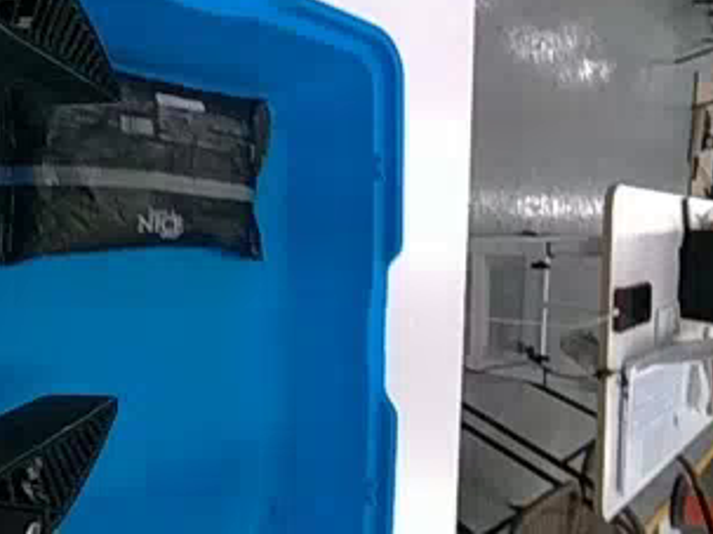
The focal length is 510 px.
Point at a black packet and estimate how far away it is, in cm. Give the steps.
Location: (128, 175)
Edge pixels: (123, 76), (123, 245)
Span in the image = 245 - 76 = 169 px
Actual span: about 7.7 cm
Distance = focal length * actual span / span in the image = 510 * 7.7 / 169 = 23.2 cm
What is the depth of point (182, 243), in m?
0.25
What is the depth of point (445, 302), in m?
0.44
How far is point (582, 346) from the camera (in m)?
1.29
